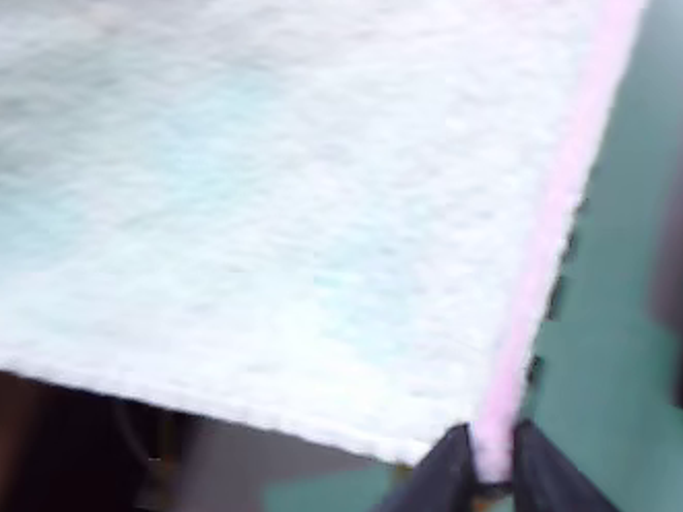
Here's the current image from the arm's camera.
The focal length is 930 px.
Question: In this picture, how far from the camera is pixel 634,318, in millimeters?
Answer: Approximately 264 millimeters.

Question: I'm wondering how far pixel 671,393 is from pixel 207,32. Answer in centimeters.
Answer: 16.4 centimeters or so.

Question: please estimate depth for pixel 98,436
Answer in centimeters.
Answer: About 21.7 centimeters.

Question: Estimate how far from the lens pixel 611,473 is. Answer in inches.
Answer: Close to 10.0 inches.

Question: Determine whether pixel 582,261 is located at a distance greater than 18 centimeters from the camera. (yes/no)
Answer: yes

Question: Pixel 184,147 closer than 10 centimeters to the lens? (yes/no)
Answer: no

